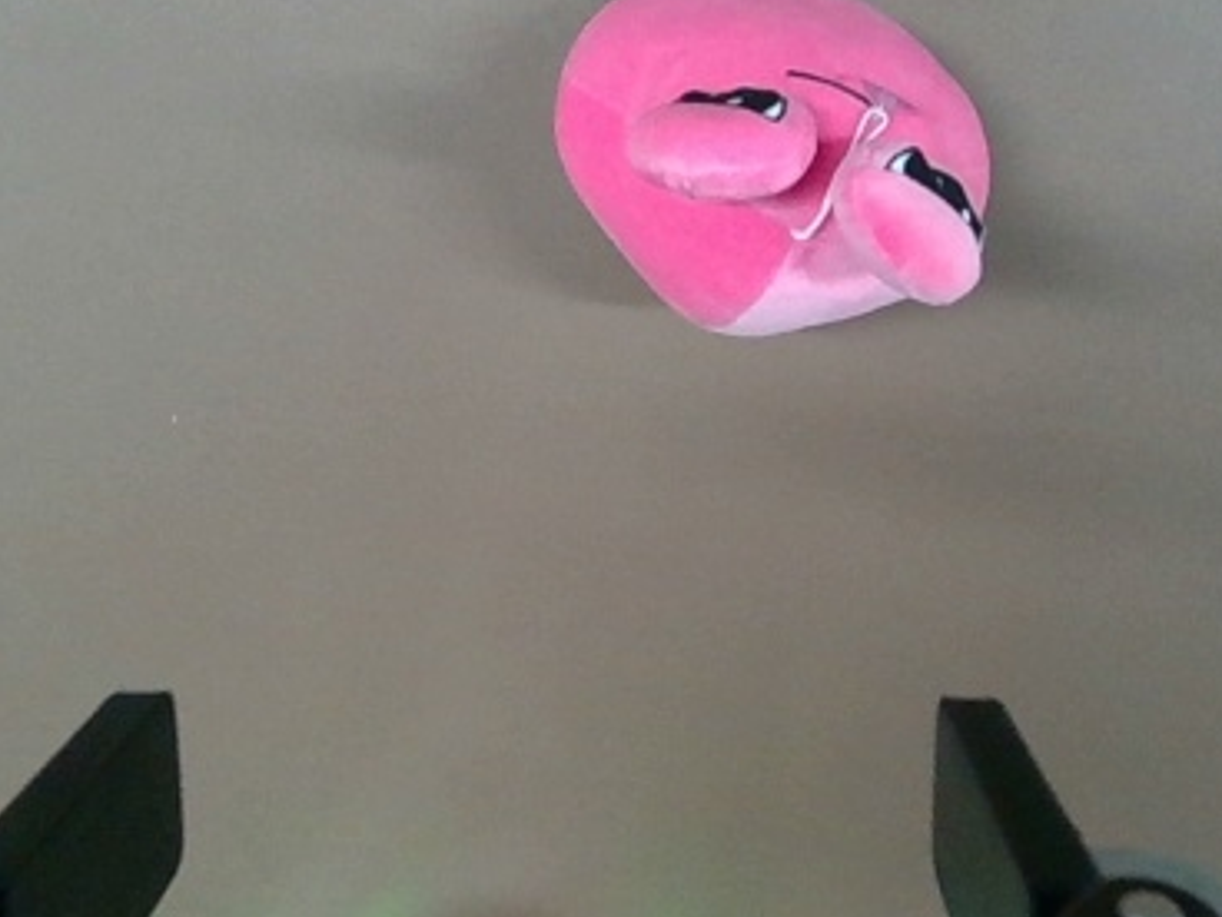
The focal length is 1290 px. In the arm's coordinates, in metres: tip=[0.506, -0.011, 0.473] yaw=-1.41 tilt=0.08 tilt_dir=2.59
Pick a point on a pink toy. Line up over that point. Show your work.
Pink toy: at (782, 161)
Going straight down, the gripper lands at: (669, 281)
Offset right in the image ≈ 0.043 m
Offset up in the image ≈ 0.065 m
Image right, in the arm's axes = (cos(yaw), sin(yaw)) = (cos(-1.41), sin(-1.41)) = (0.160, -0.987)
Image up, in the arm's axes = (-sin(yaw), cos(yaw)) = (0.987, 0.160)
Move = offset right × image right + offset up × image up = 0.043 × (0.160, -0.987) + 0.065 × (0.987, 0.160) = (0.071, -0.032) m
Target = tip + move = (0.506, -0.011) + (0.071, -0.032) = (0.577, -0.043) m
Length of the move = √(0.071² + (-0.032)²) = 0.078 m
Already lined up (within 0.02 m)? 0.078 ≥ 0.02, so no
